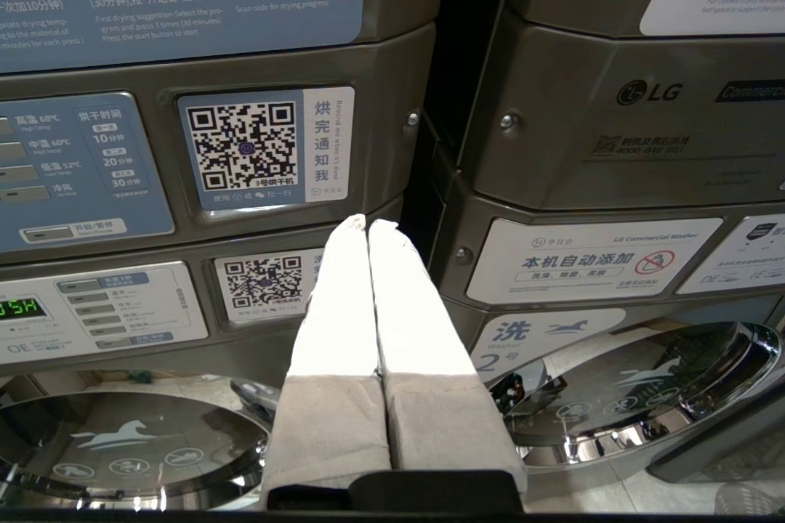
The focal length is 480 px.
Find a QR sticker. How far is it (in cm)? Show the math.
Location: (243, 133)
Endpoints: (194, 149), (296, 142)
Size in pixels = sqrt((296 - 194)^2 + (149 - 142)^2) = 102 px
True size: about 6.2 cm
Depth = focal length * true size / size in pixels = 480 * 6.2 / 102 = 29.2 cm
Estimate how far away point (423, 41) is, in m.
0.278
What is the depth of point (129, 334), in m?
0.407
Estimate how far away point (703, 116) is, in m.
0.306
